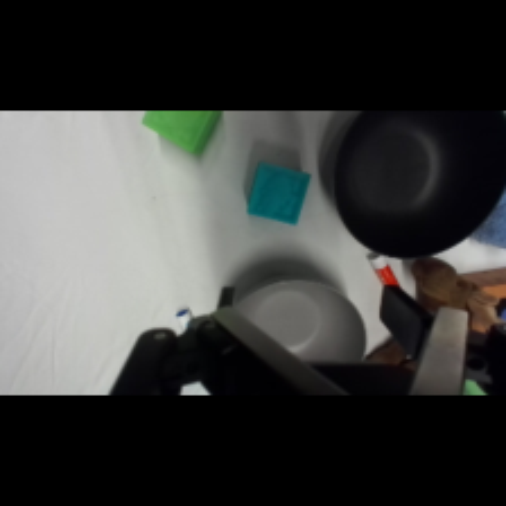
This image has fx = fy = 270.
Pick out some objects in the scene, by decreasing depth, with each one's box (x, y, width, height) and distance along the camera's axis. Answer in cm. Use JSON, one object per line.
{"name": "gray bowl", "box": [235, 280, 131, 84], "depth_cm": 37.9}
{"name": "white marker", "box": [176, 307, 18, 25], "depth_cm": 36.8}
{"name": "red and white tube", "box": [368, 253, 32, 34], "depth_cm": 34.8}
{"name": "black bowl", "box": [334, 111, 172, 147], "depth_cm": 33.1}
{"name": "brown plush toy", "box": [411, 258, 90, 74], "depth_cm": 31.1}
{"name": "teal cube", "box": [248, 163, 64, 63], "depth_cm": 28.9}
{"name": "green block", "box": [142, 111, 79, 43], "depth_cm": 27.1}

